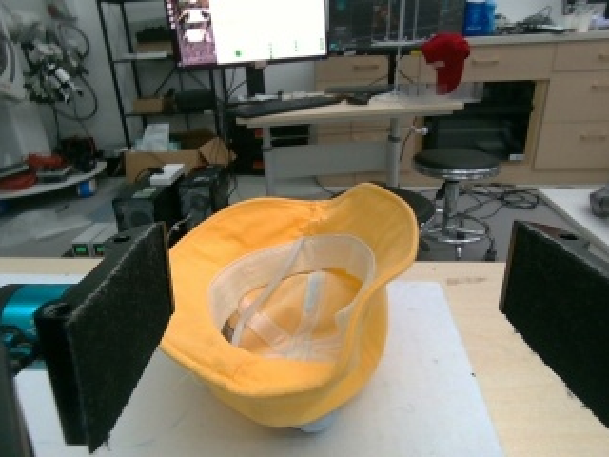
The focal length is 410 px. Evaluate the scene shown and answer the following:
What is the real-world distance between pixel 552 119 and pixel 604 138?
0.995 ft

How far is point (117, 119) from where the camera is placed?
3.12 metres

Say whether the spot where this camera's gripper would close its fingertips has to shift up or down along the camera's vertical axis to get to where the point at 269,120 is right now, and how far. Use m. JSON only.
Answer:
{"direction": "up", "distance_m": 0.375}

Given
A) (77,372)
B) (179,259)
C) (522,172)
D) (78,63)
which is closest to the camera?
(77,372)

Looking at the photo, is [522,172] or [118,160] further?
[118,160]

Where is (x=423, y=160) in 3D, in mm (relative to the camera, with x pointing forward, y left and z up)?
(1583, -450, 257)

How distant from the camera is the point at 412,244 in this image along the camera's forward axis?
8.98 inches

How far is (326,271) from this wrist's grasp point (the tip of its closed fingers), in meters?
0.24

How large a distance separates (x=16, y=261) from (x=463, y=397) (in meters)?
0.54

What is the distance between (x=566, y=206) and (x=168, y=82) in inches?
109.35

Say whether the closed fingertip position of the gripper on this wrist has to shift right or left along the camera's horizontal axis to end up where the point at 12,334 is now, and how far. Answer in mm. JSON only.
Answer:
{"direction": "left", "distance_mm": 54}

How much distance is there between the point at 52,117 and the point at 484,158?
2.96m

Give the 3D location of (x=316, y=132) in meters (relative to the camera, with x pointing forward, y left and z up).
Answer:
(2.384, -0.069, 0.553)

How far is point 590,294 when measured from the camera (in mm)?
76

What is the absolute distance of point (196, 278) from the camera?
0.30 metres

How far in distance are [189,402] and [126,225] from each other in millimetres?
1425

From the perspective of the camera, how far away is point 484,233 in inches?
73.10

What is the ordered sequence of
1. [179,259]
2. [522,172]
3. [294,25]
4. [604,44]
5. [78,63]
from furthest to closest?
[78,63] > [522,172] > [604,44] > [294,25] > [179,259]

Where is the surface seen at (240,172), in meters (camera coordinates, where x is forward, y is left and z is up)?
(2.812, 0.437, 0.383)

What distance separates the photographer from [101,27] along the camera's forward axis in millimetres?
2701

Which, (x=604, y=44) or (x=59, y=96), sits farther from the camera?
(x=59, y=96)

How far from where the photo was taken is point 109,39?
293.9cm

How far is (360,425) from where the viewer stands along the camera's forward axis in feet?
0.85

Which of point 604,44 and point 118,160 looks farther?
point 118,160

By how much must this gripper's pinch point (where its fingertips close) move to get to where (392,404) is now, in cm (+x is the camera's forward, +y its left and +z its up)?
(16.0, -5.2, -10.7)

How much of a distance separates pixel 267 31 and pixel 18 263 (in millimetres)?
1385

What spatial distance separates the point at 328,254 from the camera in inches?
13.93
